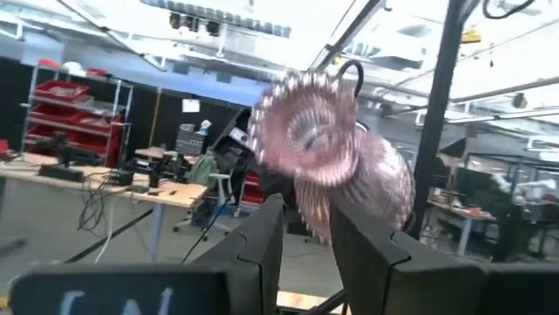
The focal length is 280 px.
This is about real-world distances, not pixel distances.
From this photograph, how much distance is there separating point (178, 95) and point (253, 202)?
7.011ft

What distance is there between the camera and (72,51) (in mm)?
4456

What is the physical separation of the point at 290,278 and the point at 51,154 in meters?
2.321

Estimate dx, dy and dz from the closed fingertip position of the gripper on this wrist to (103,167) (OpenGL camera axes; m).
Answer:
(-1.420, -0.041, -2.105)

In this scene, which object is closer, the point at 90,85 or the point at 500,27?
the point at 500,27

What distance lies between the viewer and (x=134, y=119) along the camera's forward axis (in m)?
4.498

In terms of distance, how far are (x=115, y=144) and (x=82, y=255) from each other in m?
2.387

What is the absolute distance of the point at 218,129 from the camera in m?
4.640

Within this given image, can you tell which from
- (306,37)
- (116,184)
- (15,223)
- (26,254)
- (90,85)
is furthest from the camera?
(90,85)

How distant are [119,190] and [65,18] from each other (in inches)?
157.74

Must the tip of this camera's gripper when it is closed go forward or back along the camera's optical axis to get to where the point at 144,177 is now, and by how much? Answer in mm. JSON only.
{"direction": "forward", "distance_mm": 2146}

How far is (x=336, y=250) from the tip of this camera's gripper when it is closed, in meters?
0.021

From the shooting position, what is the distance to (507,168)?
179.28 inches

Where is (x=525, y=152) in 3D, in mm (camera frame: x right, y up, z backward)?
(3953, 117, -4527)

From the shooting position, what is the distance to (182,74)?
4.688 m

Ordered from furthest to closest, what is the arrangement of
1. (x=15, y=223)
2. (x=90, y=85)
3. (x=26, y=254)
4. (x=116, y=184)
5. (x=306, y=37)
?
(x=90, y=85) > (x=306, y=37) > (x=15, y=223) > (x=26, y=254) > (x=116, y=184)

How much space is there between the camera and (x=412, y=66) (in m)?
3.625

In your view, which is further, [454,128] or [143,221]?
[454,128]

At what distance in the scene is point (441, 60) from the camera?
0.684 metres

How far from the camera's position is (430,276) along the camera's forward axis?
46 millimetres

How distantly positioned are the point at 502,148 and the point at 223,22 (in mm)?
4757

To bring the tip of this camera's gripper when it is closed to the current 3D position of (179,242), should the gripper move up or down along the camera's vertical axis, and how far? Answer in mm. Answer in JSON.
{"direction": "down", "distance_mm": 870}

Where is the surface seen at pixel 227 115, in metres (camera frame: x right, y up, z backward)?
(-0.897, 0.725, -4.667)

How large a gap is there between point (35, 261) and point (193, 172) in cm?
152.1

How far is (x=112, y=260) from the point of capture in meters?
2.438

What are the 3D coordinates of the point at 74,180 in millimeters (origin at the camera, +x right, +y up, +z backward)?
(-1365, -137, -1841)
